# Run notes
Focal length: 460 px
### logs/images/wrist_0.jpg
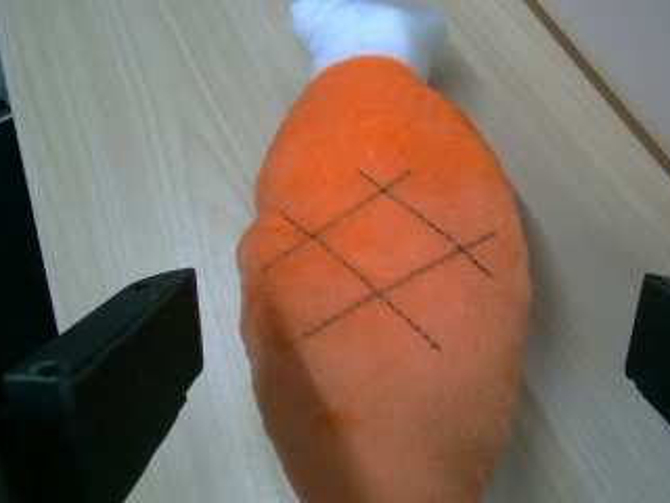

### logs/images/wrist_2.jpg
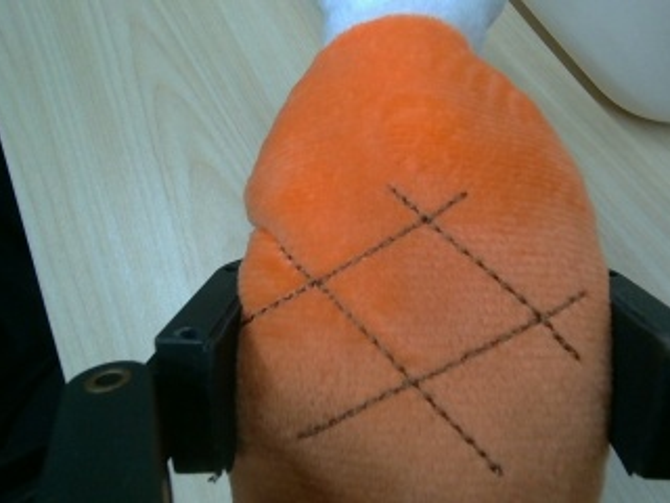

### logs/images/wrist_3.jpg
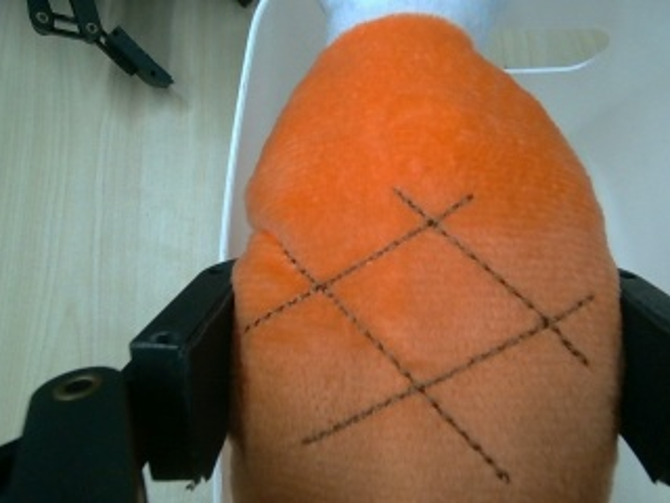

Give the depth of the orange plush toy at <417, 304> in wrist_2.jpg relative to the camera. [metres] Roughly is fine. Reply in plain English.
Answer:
From where the picture was taken, the orange plush toy at <417, 304> in wrist_2.jpg is about 0.07 meters away.
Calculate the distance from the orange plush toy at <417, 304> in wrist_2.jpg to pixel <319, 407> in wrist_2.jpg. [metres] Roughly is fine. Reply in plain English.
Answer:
The segment joining the orange plush toy at <417, 304> in wrist_2.jpg and pixel <319, 407> in wrist_2.jpg has a length of 0.02 meters.
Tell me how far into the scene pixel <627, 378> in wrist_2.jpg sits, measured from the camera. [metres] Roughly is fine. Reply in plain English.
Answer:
The estimated depth of pixel <627, 378> in wrist_2.jpg from the camera is 0.07 meters.
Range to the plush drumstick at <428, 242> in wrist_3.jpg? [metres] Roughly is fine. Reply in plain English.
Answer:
The camera is separated from the plush drumstick at <428, 242> in wrist_3.jpg by 0.07 meters.
